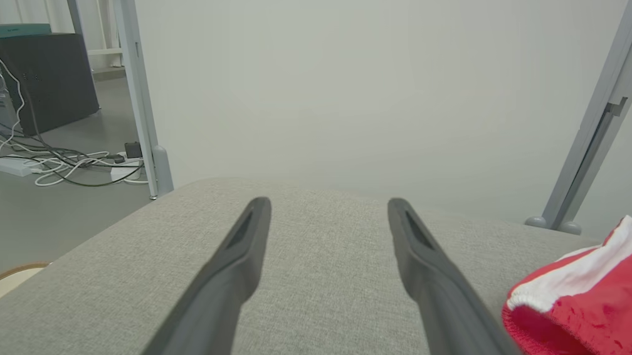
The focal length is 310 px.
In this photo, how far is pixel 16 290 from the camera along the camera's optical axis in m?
0.27

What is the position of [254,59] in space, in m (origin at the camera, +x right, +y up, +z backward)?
(-0.132, 0.256, -0.680)

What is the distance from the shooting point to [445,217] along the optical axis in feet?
1.24

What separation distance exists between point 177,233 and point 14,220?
3.285 feet

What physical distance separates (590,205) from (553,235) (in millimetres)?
349

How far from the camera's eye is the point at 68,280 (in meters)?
0.27

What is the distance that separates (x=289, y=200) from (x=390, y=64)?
35.9 centimetres

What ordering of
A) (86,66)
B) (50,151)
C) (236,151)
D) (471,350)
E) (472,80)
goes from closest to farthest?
(471,350), (472,80), (236,151), (50,151), (86,66)

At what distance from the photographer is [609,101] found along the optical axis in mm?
493

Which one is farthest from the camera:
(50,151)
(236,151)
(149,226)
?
(50,151)

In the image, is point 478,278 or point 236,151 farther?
point 236,151

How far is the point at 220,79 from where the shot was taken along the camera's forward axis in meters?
0.73

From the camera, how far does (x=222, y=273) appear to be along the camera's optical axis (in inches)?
2.97

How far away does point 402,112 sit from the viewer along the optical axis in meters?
0.62

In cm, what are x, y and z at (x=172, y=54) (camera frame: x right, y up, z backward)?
(-33.5, 29.0, -74.3)

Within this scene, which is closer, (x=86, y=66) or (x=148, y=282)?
(x=148, y=282)

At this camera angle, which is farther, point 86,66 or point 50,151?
point 86,66

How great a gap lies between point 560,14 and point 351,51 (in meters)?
0.36

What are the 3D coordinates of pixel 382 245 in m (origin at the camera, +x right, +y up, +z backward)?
(0.068, -0.070, -0.308)

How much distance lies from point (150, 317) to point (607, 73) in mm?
727

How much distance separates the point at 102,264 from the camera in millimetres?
289

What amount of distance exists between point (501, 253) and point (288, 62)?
540 millimetres

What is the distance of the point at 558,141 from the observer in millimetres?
541
